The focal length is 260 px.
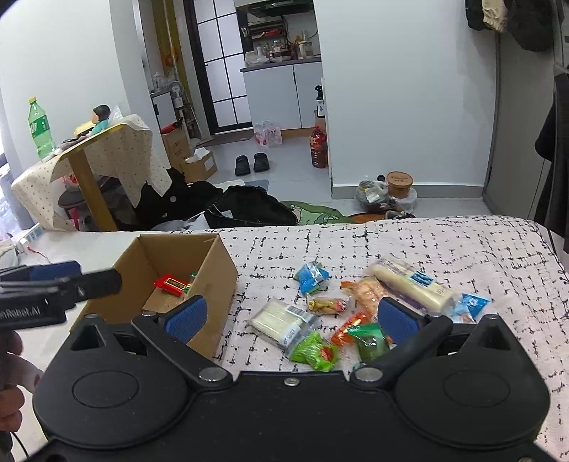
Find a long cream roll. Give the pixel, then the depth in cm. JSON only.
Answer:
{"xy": [409, 284], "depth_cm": 31.0}

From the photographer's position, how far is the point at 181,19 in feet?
7.116

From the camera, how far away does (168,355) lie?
0.199 ft

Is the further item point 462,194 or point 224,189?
point 224,189

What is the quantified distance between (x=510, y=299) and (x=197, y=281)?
1.290 ft

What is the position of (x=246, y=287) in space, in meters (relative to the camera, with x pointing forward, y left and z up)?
(0.402, 0.069, -0.082)

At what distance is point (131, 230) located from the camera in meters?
1.341

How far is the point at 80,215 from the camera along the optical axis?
113.1 cm

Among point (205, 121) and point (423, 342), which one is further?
point (205, 121)

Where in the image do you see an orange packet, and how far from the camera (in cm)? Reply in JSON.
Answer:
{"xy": [350, 327], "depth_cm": 28.2}

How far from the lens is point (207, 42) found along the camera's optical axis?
2380 mm

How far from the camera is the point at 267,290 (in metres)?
0.392

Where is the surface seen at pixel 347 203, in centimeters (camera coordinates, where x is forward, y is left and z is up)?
(141.0, -30.3, 16.7)

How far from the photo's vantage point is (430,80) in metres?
1.006

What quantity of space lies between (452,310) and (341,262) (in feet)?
0.621

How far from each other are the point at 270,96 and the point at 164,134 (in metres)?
1.081

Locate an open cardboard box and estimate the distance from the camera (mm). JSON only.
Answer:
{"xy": [217, 270], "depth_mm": 326}

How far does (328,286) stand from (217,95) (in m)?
3.111

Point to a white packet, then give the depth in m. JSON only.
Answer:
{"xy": [281, 322], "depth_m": 0.308}

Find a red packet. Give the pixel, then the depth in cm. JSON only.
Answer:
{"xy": [171, 284], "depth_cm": 38.4}

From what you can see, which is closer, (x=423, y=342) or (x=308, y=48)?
(x=423, y=342)

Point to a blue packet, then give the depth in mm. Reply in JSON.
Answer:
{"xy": [312, 276], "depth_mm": 365}

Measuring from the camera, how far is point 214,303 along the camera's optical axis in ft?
1.005
